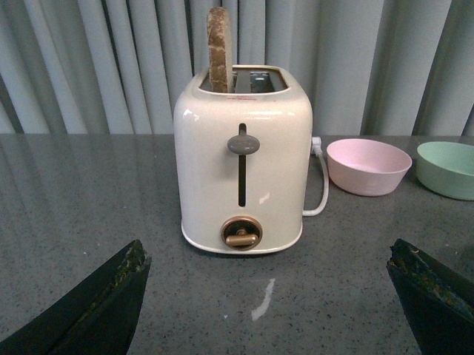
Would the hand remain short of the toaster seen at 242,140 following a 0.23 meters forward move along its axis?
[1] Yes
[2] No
2
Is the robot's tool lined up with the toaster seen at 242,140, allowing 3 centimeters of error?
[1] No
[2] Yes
2
